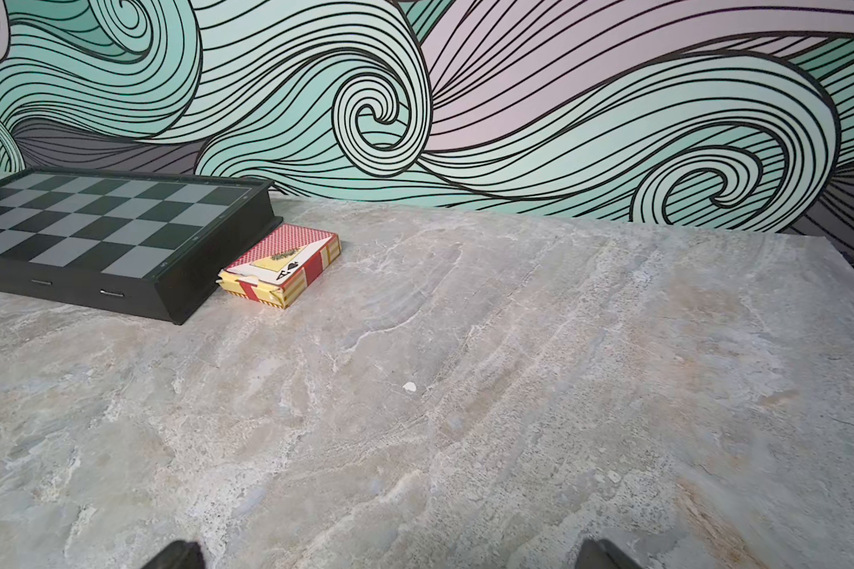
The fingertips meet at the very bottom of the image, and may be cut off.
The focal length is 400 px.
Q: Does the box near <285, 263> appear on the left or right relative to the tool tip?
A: Going by the photo, left.
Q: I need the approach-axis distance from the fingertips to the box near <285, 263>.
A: 26.4cm ahead.
